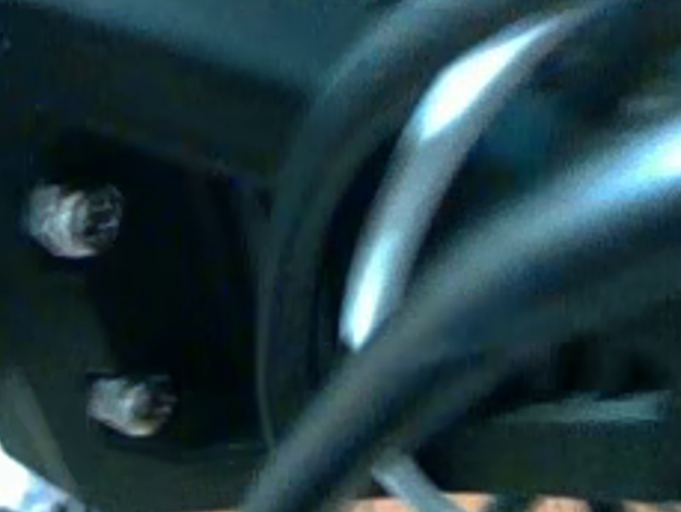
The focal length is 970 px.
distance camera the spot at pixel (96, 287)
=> 8.1 cm.
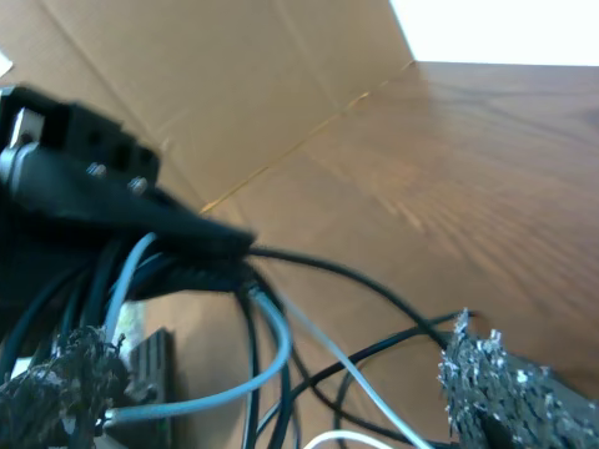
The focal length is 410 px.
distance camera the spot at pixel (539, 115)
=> 58.2 cm.
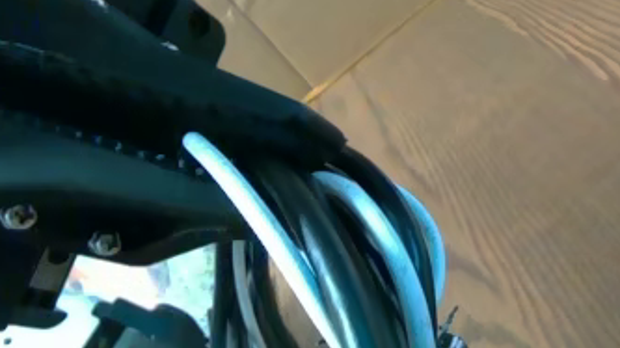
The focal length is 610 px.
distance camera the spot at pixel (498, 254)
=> 45.5 cm.
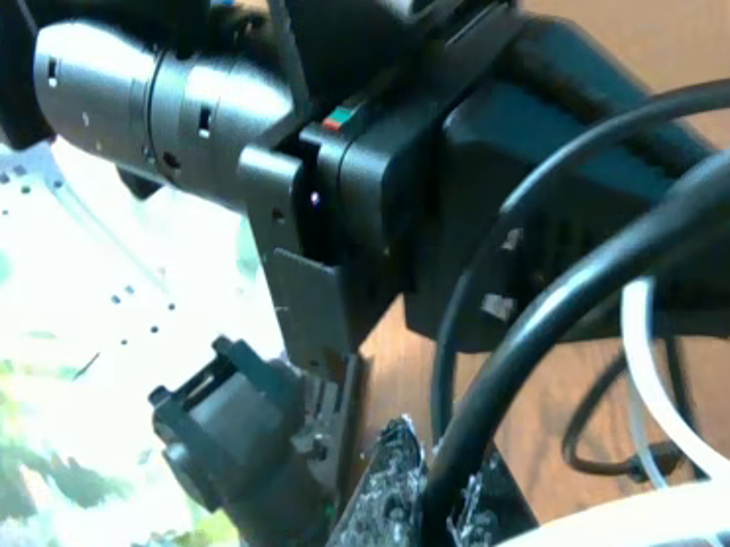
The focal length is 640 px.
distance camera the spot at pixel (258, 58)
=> 15.8 cm.
